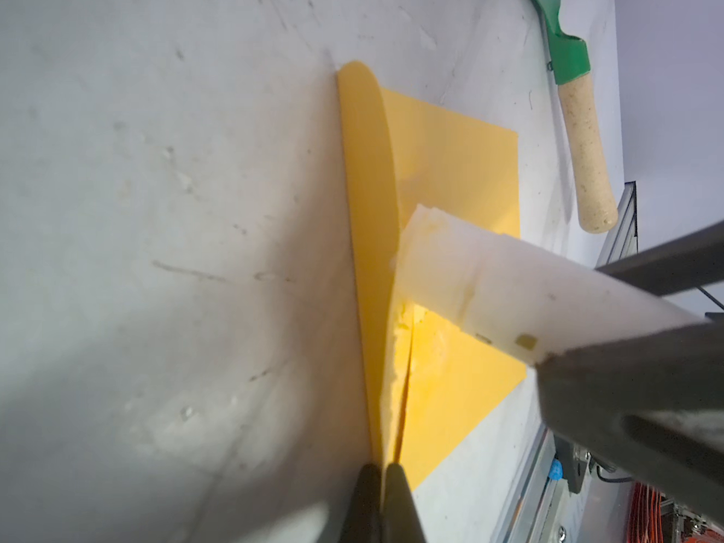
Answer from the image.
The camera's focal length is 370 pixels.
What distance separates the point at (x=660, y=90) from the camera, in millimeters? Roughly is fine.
412
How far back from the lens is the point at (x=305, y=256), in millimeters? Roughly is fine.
82
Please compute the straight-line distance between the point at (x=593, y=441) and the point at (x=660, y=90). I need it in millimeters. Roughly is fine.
511
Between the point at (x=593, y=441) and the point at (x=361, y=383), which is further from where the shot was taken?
point at (x=361, y=383)
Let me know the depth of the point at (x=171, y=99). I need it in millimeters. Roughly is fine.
61
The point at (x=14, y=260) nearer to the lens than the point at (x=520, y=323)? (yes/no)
Yes.
